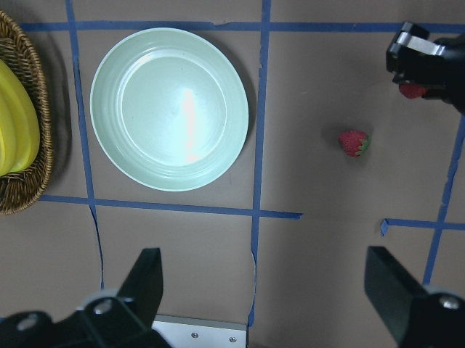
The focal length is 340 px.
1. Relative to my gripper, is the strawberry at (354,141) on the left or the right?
right
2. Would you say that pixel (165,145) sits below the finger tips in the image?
no
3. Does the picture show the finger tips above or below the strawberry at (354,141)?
below
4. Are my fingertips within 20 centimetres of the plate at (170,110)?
no
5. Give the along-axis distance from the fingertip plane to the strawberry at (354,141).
25 centimetres
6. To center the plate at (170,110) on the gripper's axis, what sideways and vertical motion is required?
left by 10 centimetres / up by 6 centimetres
